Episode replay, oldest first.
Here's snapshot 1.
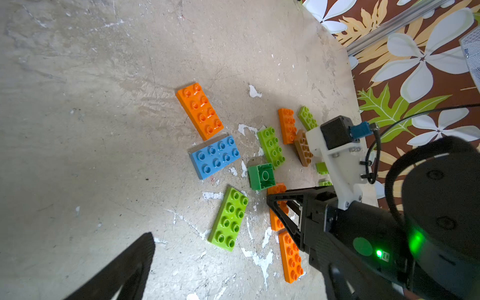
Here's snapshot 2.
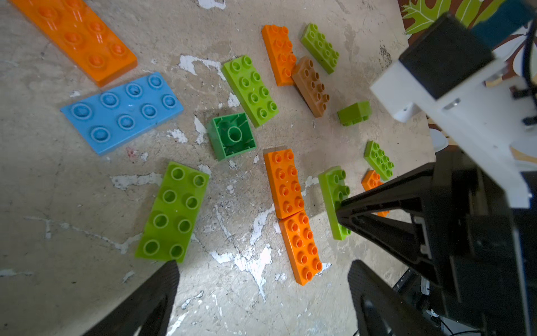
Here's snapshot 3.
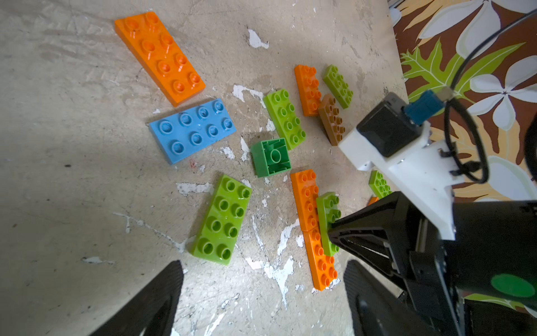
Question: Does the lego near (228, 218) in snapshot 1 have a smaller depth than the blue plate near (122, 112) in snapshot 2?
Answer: no

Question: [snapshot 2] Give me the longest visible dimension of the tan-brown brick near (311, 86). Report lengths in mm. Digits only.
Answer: 66

